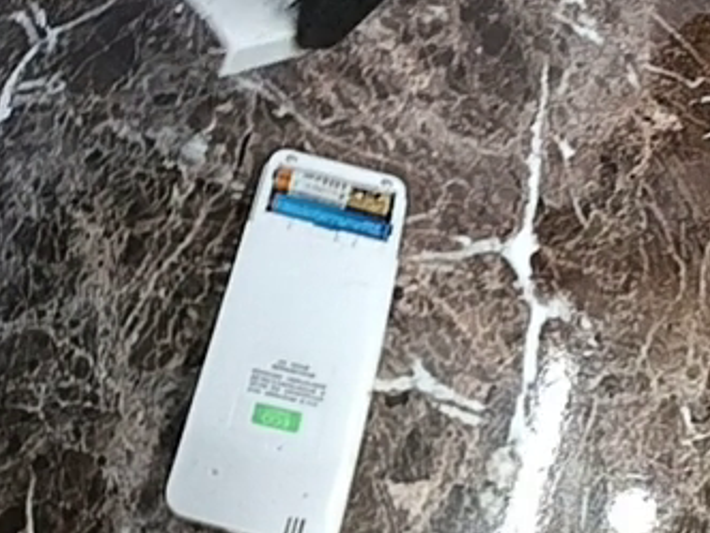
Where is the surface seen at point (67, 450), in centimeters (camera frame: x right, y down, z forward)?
(-9.3, 6.1, 22.3)

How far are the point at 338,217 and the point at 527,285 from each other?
78mm

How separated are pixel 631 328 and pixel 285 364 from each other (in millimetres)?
141

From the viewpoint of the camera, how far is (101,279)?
250mm

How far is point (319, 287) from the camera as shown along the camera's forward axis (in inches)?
9.62

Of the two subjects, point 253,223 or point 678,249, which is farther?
point 678,249

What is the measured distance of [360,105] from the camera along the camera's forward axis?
300 millimetres

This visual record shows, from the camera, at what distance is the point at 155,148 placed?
0.276m

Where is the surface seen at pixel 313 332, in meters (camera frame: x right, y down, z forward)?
(-0.013, 0.021, 0.237)

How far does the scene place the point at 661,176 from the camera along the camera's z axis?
1.029 feet

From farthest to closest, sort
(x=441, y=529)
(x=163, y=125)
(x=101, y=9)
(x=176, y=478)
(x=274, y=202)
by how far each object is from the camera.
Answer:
1. (x=101, y=9)
2. (x=163, y=125)
3. (x=274, y=202)
4. (x=441, y=529)
5. (x=176, y=478)

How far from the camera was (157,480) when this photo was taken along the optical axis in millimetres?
225

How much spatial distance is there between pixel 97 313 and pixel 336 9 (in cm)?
13.7

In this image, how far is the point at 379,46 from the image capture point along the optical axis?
31.6cm

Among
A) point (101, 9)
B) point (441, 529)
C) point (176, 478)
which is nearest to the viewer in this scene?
point (176, 478)

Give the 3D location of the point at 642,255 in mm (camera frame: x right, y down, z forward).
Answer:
(121, -4, 294)

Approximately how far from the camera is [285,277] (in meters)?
0.244

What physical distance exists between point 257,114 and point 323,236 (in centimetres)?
6.7

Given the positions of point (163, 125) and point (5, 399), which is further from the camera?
point (163, 125)

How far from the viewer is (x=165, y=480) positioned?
0.225 m

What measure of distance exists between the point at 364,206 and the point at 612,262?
0.352ft

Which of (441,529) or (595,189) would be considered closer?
(441,529)

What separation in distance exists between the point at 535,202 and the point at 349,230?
85mm
